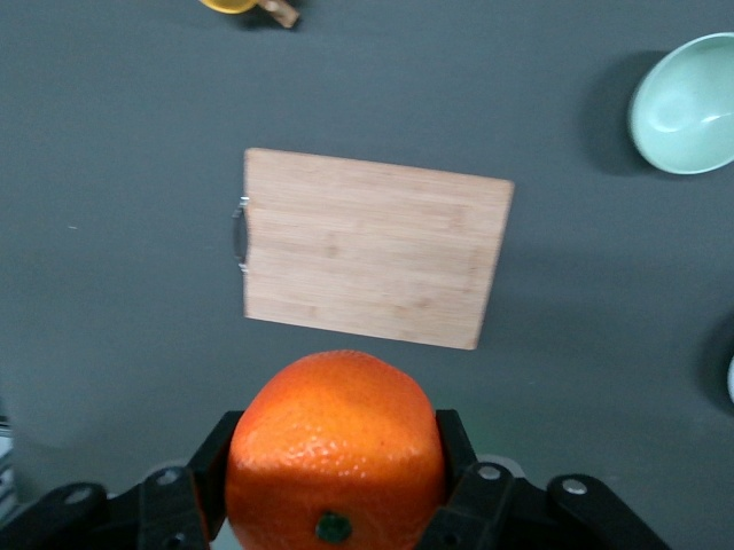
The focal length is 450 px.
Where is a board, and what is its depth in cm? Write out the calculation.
Location: (374, 246)
Edges: (237, 229), (496, 266)
Size in pixels = √((496 − 237)² + (266 − 229)²) = 262 px
True size ≈ 34.8 cm
Distance from the camera = focal length × true size ÷ size in pixels = 450 × 34.8 ÷ 262 = 59.8 cm
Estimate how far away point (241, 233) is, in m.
0.60
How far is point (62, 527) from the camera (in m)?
0.09
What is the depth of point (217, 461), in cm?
12.6
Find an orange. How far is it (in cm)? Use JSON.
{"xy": [334, 440], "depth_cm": 12.6}
